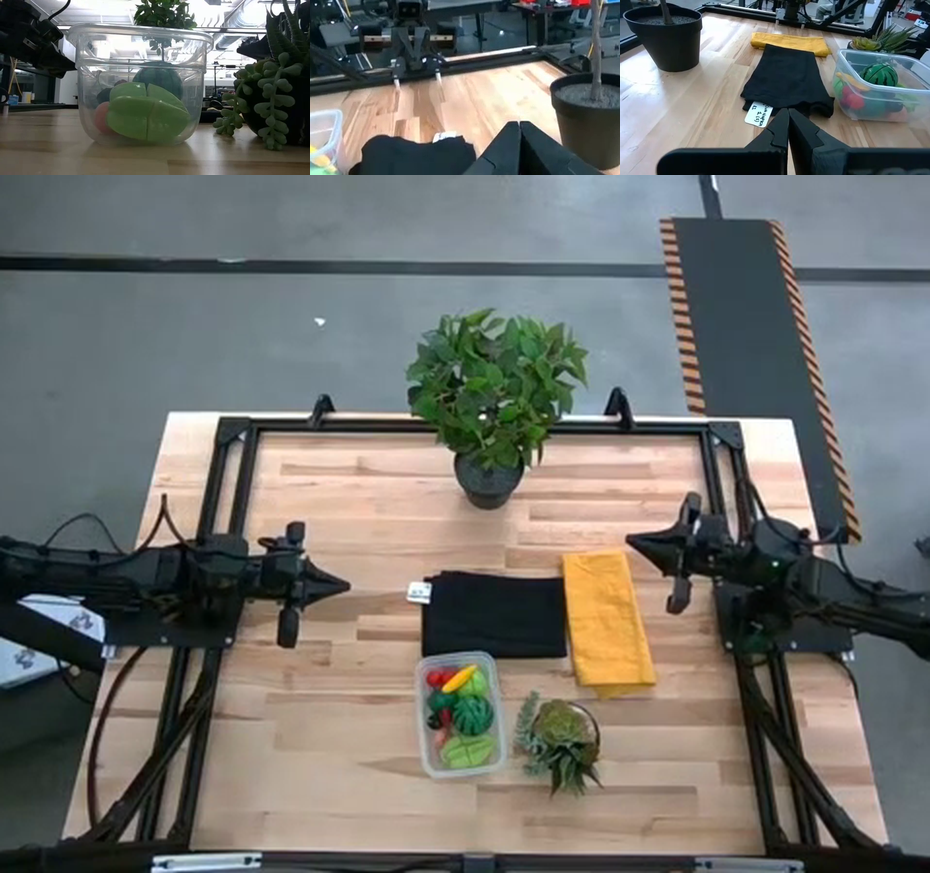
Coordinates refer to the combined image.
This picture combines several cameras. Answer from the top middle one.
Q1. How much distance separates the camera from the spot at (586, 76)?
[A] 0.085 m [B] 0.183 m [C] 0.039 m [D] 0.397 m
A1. D

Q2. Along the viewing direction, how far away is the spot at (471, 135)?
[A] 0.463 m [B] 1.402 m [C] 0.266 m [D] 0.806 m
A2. A

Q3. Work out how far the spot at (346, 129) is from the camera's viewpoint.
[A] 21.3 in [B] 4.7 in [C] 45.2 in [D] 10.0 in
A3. A

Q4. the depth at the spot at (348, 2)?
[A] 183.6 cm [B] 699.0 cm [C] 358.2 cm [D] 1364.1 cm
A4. C

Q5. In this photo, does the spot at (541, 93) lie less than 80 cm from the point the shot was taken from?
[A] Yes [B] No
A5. A

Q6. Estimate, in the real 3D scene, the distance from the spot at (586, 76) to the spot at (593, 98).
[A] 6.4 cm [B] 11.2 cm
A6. A

